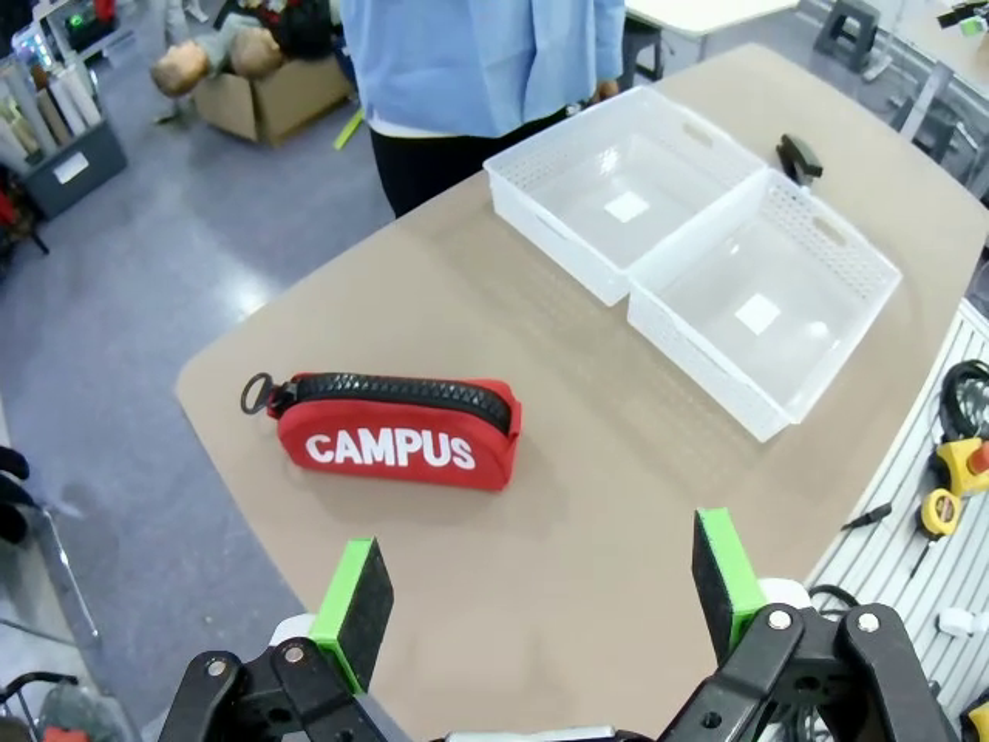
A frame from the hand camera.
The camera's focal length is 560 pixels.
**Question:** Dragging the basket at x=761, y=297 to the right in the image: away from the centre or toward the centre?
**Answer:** away from the centre

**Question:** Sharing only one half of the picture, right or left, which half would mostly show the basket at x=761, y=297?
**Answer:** right

